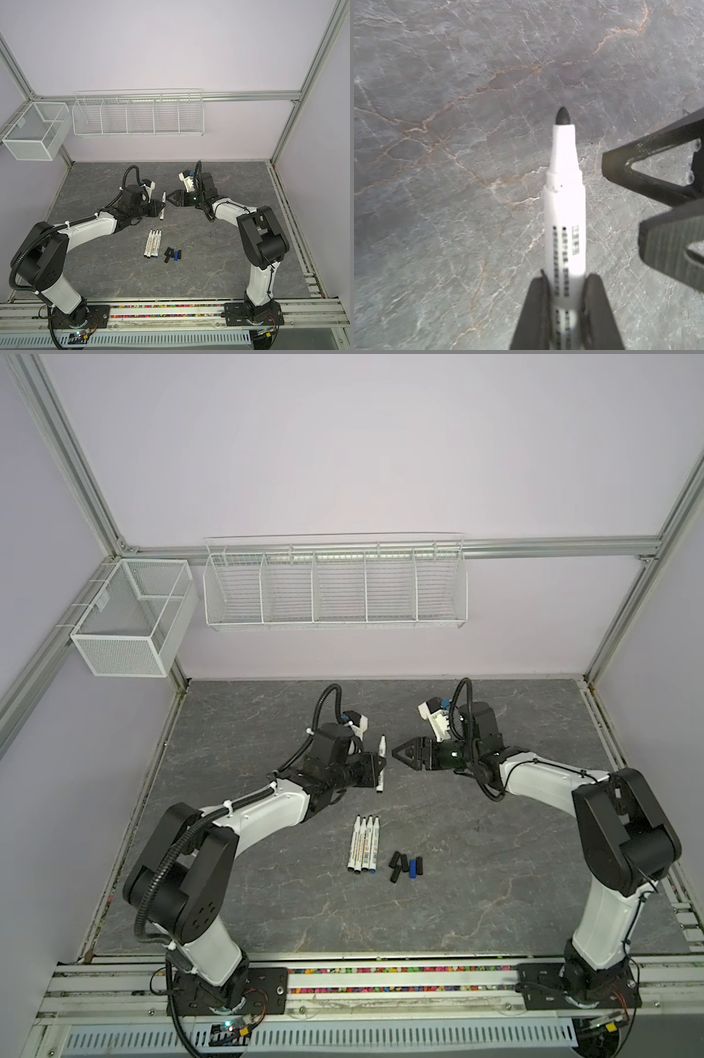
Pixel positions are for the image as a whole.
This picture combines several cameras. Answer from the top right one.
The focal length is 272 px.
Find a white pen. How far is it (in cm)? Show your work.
Location: (565, 202)
Edge pixels: (544, 245), (585, 245)
Size in pixels = 585 − 544 = 41 px
True size ≈ 1.3 cm
Distance = focal length × true size / size in pixels = 272 × 1.3 / 41 = 8.6 cm
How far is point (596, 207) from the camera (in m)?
0.258
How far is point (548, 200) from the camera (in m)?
0.086
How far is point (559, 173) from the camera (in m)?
0.085
